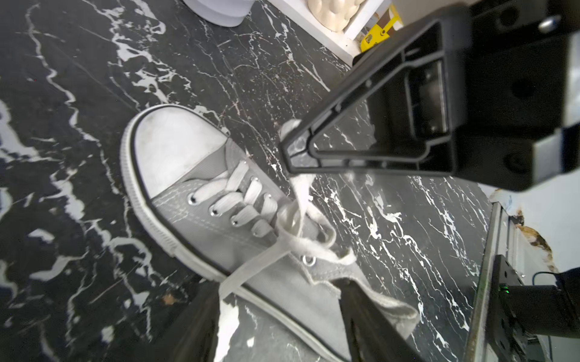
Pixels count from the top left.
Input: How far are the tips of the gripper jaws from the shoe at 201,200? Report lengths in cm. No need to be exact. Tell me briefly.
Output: About 8 cm from the shoe at 201,200.
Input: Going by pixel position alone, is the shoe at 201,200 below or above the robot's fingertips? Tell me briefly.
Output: In the image, the shoe at 201,200 is above the robot's fingertips.
